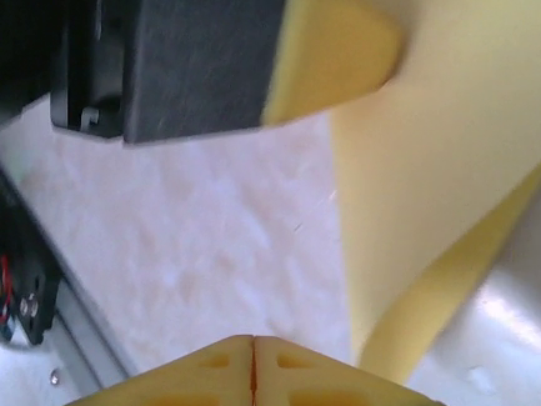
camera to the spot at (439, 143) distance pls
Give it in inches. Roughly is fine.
About 5 inches from the camera.
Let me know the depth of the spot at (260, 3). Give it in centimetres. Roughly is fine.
Somewhere near 10 centimetres.
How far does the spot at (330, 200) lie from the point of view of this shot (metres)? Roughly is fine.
I'd estimate 0.15 metres.
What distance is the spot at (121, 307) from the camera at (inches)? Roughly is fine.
Roughly 10 inches from the viewpoint.
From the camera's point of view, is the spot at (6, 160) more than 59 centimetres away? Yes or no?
no
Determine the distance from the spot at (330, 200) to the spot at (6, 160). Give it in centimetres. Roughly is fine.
They're about 31 centimetres apart.
